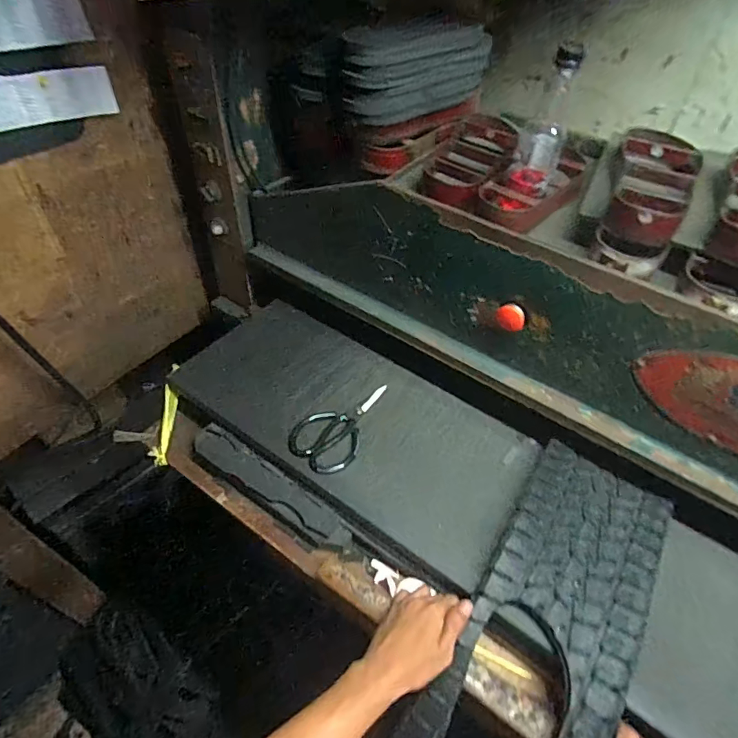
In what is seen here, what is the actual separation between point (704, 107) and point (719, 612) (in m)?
1.404

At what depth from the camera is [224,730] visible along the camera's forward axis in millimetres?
1213

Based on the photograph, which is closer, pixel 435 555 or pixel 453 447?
pixel 435 555

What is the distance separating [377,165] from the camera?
73.0 cm

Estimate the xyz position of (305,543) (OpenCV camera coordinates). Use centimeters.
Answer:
(-9.1, 25.3, 67.2)

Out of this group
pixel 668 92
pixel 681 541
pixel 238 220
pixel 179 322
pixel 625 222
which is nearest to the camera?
pixel 625 222

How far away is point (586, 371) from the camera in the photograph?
62.6 cm

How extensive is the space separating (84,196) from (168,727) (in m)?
1.282

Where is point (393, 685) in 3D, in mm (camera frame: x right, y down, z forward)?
(27, 335, 485)

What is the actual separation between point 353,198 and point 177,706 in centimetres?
134.5

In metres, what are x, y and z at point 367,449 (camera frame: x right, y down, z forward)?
(-0.002, 0.124, 0.711)

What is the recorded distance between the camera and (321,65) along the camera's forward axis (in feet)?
2.120

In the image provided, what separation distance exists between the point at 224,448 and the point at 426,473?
31.6 centimetres

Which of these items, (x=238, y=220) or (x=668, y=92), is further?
(x=668, y=92)

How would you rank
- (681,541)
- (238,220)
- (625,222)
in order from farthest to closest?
(238,220) > (681,541) > (625,222)

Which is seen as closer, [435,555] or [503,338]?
[435,555]

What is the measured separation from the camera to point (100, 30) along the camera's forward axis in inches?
26.60

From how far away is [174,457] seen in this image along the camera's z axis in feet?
2.444

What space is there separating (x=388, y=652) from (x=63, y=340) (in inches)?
30.52

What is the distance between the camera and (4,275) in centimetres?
74.7

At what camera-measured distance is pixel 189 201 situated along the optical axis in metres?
0.963

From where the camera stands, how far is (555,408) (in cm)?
67.9

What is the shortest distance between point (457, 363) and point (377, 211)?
26.4cm
